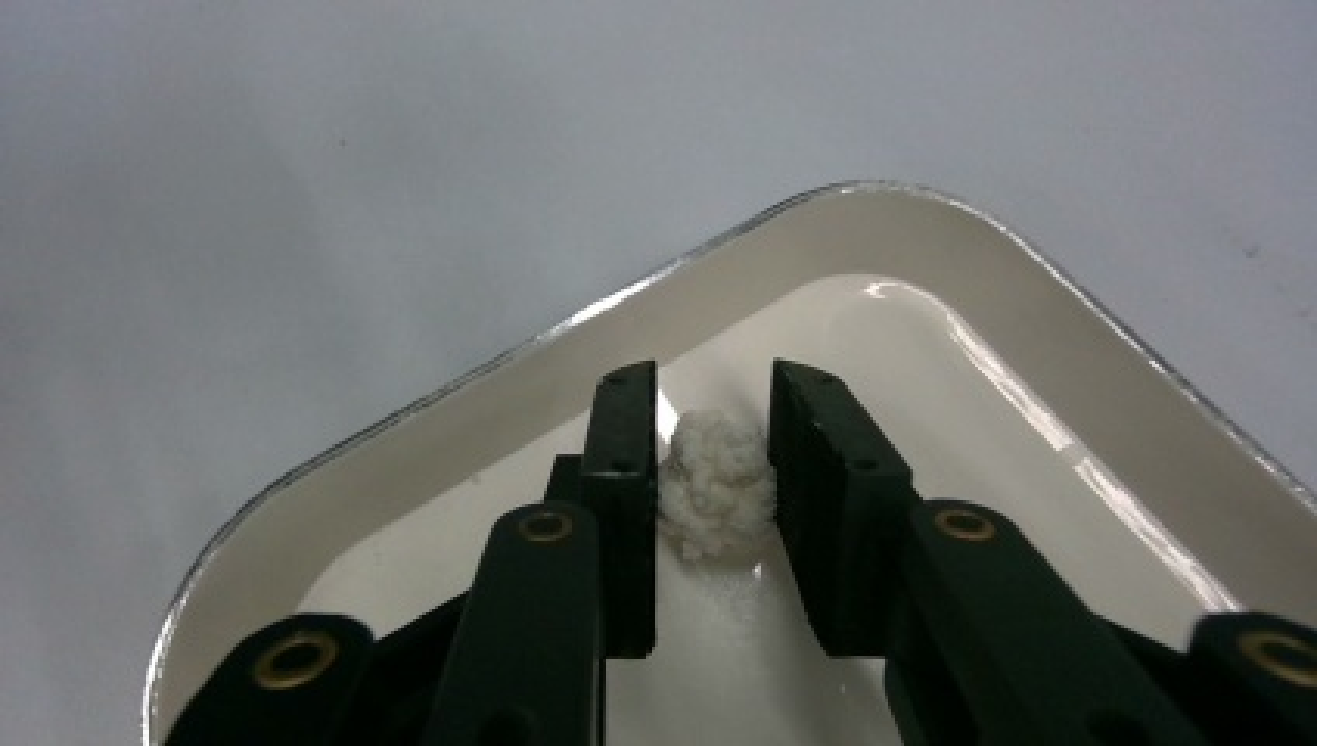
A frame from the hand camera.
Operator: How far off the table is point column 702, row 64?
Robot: 0.0cm
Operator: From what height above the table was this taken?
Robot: 11.3cm
